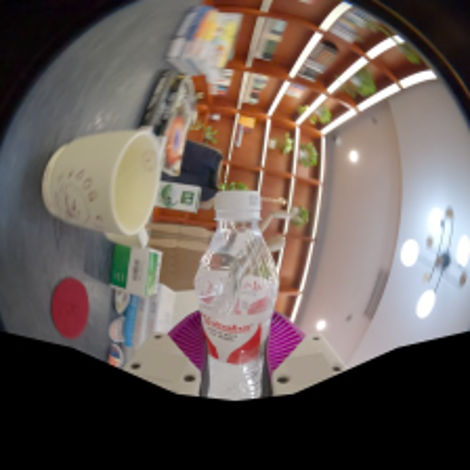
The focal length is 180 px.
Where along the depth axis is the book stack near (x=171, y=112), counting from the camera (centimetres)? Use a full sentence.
The camera's distance to the book stack near (x=171, y=112) comes out to 29.7 cm.
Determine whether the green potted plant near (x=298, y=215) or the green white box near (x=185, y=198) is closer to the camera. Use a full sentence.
Comparing how far the green potted plant near (x=298, y=215) and the green white box near (x=185, y=198) are from the camera, the nearer is the green white box.
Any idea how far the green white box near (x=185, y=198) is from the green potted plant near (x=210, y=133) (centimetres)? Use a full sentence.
The actual distance between the green white box near (x=185, y=198) and the green potted plant near (x=210, y=133) is close to 224.9 cm.
